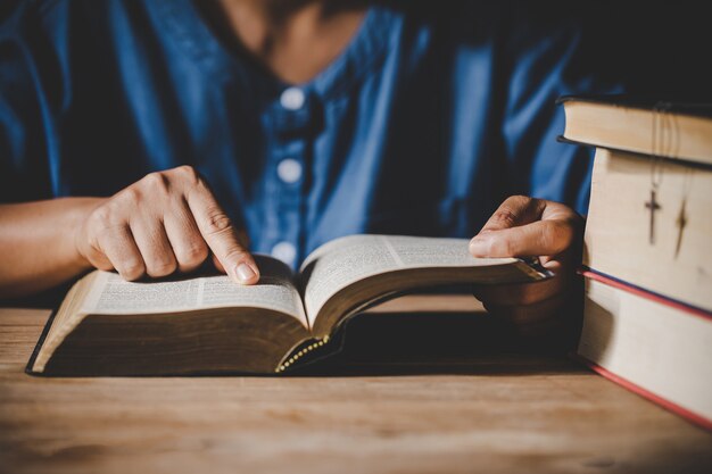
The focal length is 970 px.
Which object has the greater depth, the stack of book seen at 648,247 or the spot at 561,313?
The spot at 561,313.

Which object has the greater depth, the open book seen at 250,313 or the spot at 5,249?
The spot at 5,249.

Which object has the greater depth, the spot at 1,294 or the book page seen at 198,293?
The spot at 1,294.

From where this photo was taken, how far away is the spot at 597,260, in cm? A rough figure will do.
55 centimeters.

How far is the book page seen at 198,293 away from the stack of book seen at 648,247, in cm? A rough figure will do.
25 centimeters.

